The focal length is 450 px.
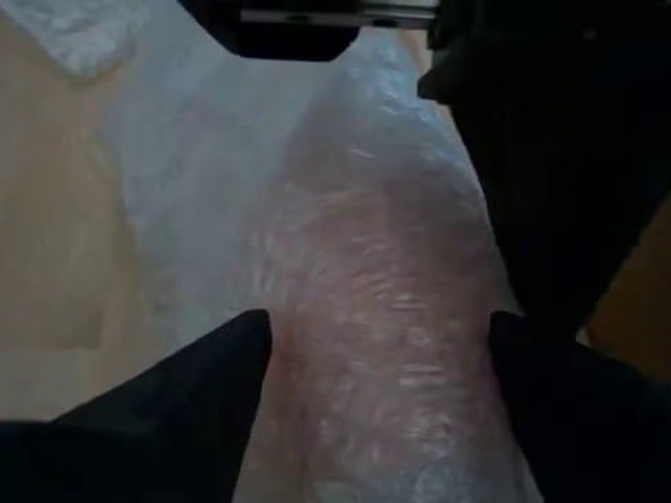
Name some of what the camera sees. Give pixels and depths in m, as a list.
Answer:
- wrapped mug [371,292]: 0.115 m

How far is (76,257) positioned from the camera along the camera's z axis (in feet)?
0.589

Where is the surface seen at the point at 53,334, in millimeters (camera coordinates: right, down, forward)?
(-103, 30, 163)

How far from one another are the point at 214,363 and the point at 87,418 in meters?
0.022

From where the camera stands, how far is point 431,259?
117 millimetres

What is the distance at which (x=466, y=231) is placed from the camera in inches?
4.71

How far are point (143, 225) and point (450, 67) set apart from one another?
142mm

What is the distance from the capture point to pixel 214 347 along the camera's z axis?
0.267 ft

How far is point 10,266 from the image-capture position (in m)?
0.169

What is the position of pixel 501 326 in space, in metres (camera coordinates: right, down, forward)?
(0.036, 0.016, 0.098)

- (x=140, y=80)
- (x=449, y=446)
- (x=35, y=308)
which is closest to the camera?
(x=449, y=446)

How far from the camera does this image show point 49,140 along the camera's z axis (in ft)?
0.660

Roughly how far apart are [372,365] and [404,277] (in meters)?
0.024

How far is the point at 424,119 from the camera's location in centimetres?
13.3

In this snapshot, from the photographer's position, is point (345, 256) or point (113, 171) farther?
point (113, 171)

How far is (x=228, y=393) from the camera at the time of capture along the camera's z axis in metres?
0.078

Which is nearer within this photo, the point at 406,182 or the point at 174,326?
the point at 406,182

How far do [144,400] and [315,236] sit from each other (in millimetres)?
71
